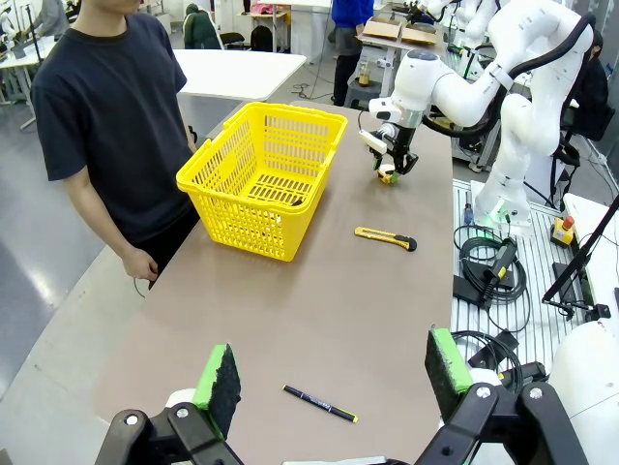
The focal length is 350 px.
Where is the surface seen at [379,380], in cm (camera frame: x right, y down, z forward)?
(12.5, 24.9, 56.2)

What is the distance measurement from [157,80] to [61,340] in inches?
58.85

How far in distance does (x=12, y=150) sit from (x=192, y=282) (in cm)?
369.7

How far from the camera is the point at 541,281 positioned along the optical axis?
34.95 inches

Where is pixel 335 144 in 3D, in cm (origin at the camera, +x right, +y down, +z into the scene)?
(5.7, -18.6, 70.2)

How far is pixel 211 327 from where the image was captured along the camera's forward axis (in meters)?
0.62

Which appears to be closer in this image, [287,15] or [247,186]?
[247,186]

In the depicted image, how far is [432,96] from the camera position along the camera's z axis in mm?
709

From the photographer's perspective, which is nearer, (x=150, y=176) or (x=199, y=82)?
(x=150, y=176)

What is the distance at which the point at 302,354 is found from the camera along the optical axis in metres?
0.59

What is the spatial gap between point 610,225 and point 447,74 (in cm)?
94.8

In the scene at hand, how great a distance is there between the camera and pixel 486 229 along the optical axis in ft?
3.35

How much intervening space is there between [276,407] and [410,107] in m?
0.67

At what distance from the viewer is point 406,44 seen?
80.81 inches

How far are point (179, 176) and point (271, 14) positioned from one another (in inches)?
151.08

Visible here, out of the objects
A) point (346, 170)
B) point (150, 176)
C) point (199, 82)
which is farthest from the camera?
point (199, 82)

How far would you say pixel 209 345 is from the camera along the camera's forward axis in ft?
1.95

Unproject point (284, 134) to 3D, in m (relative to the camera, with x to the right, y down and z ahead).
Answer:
(-0.056, -0.251, 0.844)

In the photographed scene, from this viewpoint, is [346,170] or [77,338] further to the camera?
[77,338]

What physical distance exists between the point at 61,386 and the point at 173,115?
141.4 cm

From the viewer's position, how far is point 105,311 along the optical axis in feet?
5.24

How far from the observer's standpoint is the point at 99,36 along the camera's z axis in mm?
540

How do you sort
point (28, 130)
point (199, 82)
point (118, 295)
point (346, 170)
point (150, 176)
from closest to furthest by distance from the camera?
point (150, 176)
point (346, 170)
point (199, 82)
point (118, 295)
point (28, 130)
